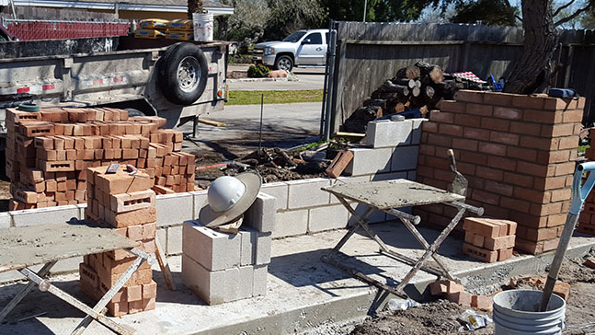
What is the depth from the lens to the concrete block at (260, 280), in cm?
504.3
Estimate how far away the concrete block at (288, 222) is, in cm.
657.4
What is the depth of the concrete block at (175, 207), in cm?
584.4
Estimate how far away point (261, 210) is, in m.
4.96
